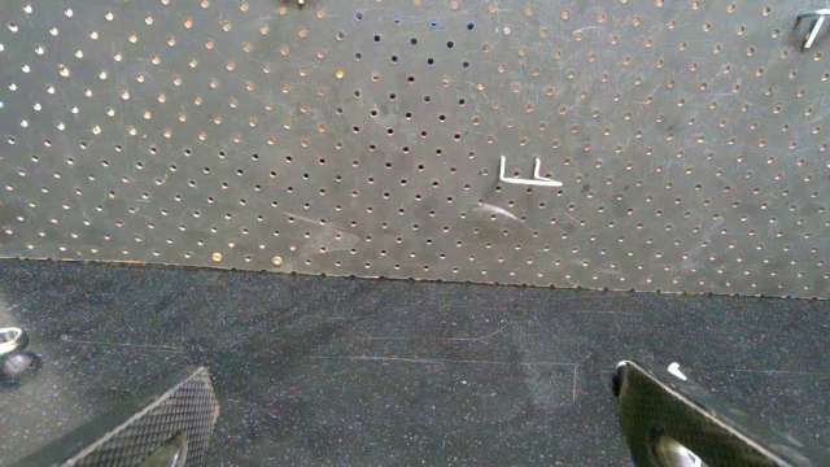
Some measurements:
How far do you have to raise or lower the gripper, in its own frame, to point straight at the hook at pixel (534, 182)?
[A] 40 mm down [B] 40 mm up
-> A
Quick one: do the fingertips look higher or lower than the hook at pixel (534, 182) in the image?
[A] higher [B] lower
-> B
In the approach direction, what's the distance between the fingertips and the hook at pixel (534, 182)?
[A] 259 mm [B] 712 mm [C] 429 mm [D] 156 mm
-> A
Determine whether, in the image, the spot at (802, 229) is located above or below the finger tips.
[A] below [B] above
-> B
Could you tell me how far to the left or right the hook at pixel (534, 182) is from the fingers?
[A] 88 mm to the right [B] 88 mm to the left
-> A
